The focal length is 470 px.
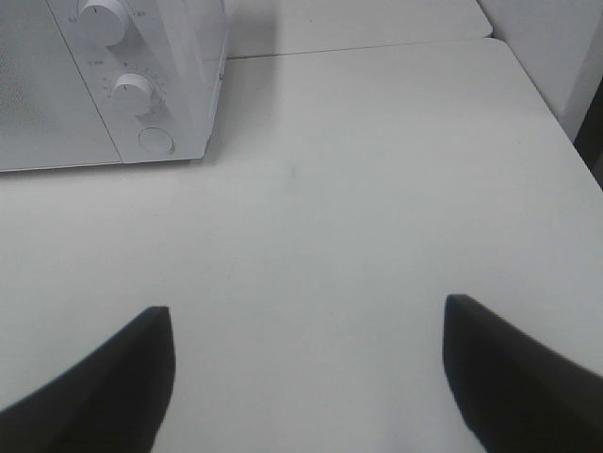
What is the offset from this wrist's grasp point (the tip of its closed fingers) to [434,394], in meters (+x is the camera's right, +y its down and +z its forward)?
(0.092, 0.097, 0.232)

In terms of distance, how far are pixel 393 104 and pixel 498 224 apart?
0.726ft

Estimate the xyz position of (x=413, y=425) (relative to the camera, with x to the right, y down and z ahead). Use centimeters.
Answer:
(7.8, 15.2, 33.4)

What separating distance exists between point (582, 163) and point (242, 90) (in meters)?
0.422

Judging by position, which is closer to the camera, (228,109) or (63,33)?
(63,33)

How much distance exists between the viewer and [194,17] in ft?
1.713

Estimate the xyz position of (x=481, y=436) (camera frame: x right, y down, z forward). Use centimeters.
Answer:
(3.9, 4.9, 10.2)

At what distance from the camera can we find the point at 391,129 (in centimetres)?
56.6

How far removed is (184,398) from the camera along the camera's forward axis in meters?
0.363

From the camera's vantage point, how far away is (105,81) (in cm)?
45.7

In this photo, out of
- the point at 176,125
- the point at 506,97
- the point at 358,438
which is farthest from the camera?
the point at 506,97

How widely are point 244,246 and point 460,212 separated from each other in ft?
0.708

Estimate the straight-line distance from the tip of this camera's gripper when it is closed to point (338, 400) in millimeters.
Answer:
257

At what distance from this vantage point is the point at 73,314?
1.388ft

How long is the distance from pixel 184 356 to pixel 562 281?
325 mm

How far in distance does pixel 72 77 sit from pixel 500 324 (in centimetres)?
46.6

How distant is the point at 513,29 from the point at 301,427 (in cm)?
58.9

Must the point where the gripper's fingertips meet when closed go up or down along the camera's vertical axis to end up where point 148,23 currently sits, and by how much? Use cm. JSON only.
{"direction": "up", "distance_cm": 20.1}

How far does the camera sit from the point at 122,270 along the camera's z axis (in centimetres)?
45.3

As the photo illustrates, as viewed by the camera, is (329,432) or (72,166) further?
(72,166)

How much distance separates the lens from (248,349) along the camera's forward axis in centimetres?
38.5

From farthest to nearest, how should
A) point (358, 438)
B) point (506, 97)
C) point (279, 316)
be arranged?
point (506, 97), point (279, 316), point (358, 438)

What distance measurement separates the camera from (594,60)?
494 mm

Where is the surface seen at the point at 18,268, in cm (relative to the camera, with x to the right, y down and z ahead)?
(-27.7, 5.8, 46.4)

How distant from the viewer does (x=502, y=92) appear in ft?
1.968

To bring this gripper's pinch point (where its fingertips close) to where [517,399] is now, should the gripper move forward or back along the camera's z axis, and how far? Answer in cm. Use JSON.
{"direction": "back", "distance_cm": 2.9}

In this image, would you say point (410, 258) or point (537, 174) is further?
point (537, 174)
